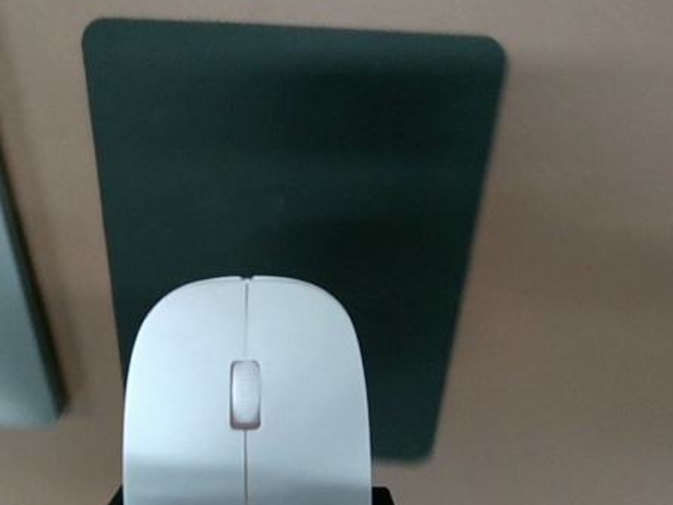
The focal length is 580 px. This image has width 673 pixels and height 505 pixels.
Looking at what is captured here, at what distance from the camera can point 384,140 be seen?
0.238m

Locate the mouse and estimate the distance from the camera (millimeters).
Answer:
[247, 438], 134 millimeters

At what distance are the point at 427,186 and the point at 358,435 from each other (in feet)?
0.434

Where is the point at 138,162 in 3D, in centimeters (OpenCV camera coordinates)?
(-8.5, -3.9, 24.5)

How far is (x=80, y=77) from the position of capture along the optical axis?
23.3cm

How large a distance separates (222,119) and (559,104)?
0.132 meters

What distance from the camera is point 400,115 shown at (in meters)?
0.234

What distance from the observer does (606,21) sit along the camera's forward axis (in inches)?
8.65

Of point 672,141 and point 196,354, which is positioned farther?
point 672,141

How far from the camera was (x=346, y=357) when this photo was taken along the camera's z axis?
0.144 metres

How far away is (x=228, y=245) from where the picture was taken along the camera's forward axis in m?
0.259

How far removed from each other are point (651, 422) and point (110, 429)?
282mm

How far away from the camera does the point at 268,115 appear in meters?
0.236

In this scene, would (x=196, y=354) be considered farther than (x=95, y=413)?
No

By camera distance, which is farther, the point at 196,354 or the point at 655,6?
the point at 655,6

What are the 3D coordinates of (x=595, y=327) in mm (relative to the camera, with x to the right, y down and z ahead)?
(117, 35, 270)

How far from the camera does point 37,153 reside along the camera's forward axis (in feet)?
0.807

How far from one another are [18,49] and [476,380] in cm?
25.1
